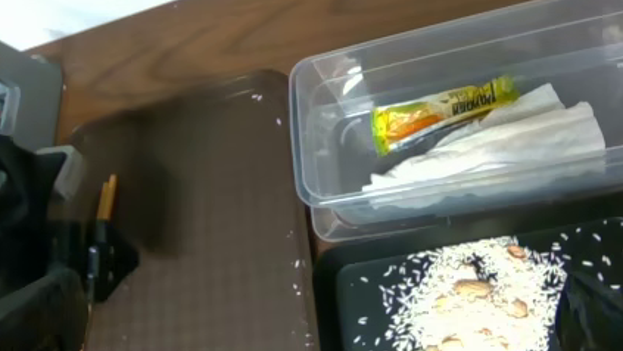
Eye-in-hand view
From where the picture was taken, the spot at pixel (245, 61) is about 54.4 cm away.
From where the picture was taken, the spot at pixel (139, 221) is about 51.1 cm away.
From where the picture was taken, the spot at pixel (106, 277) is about 39.9 cm away.
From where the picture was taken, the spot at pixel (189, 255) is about 48.0 cm away.
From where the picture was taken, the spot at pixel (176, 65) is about 57.4 cm away.
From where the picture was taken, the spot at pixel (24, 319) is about 7.9 cm away.
